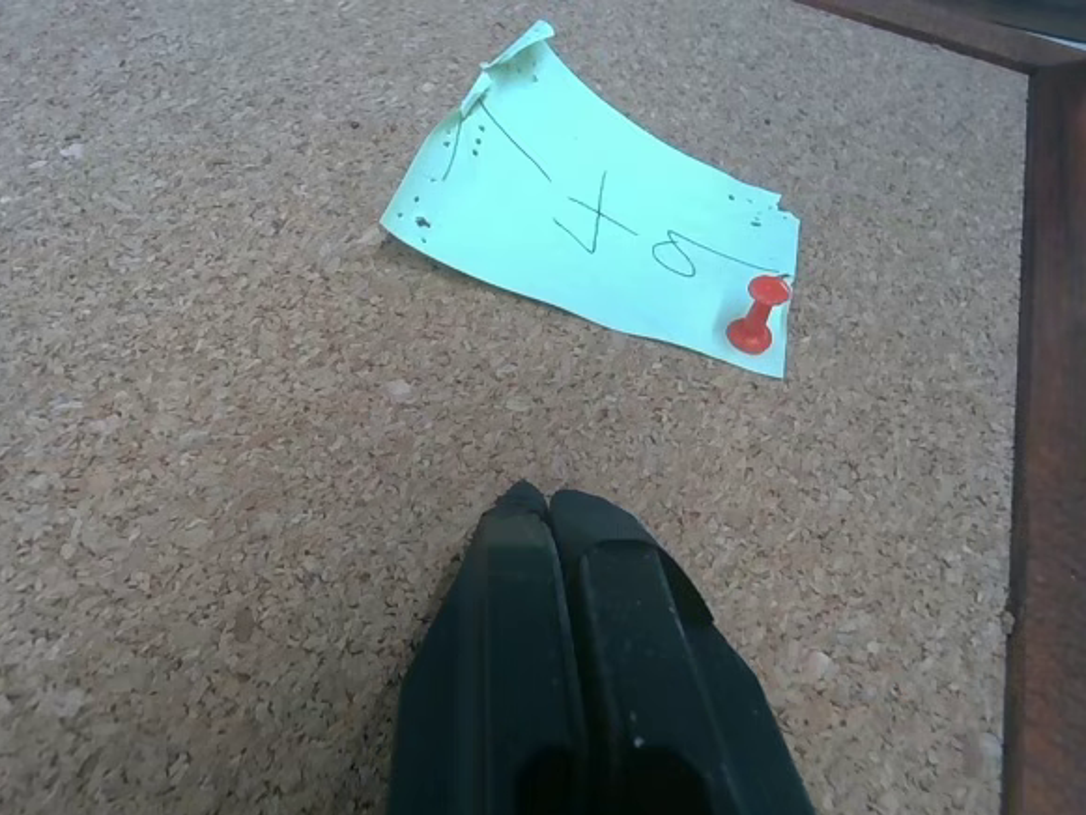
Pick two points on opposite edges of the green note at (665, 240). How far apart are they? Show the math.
Real size ≈ 7.0 cm
Edges: (446, 117), (786, 309)
Size in pixels = √((786 - 446)² + (309 - 117)²) = 390 px
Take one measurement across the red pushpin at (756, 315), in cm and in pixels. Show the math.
Real size ≈ 1.4 cm
Edges: (744, 350), (772, 274)
Size in pixels = √((772 - 744)² + (350 - 274)²) = 81 px
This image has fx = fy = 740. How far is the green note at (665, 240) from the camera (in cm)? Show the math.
Distance from the camera = focal length × real size / size in pixels = 740 × 7.0 / 390 = 13.3 cm
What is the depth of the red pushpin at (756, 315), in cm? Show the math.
Distance from the camera = focal length × real size / size in pixels = 740 × 1.4 / 81 = 12.8 cm
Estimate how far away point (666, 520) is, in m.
0.110
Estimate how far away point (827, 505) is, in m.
0.115
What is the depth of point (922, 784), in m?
0.092
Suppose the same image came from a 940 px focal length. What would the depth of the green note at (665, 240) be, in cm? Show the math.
Distance from the camera = focal length × real size / size in pixels = 940 × 7.0 / 390 = 16.9 cm
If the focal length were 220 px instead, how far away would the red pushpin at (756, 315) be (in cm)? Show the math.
Distance from the camera = focal length × real size / size in pixels = 220 × 1.4 / 81 = 3.8 cm
